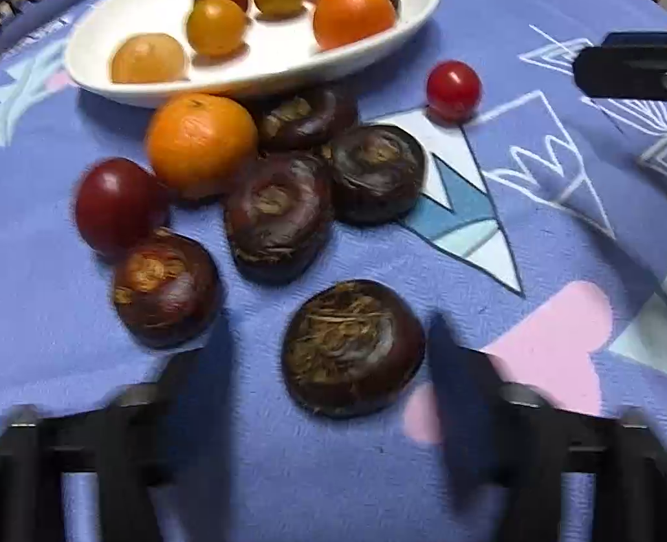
What is the distance between the camera and the point at (466, 180)? Answer in cm.
=> Roughly 15.8 cm.
quick q: the point at (3, 273) under 7 cm from the cam? Yes or no?
=> No.
For the log: distance between the point at (624, 306) and the point at (3, 273)? Answer in cm.
=> Roughly 27.4 cm.
Does the point at (374, 378) sit beyond the 6 cm mark from the camera? Yes or no?
=> Yes.
What depth does the camera see the point at (624, 306) at? Answer in cm.
=> I'd say 12.2 cm.
Checking: how far is the point at (160, 185) from my camera right now? Answer in cm.
=> Its depth is about 13.8 cm.
Say the depth of the point at (330, 347). Answer in cm.
=> 10.6 cm.
distance from camera to the point at (354, 441)? Answer in cm.
=> That's 11.2 cm.
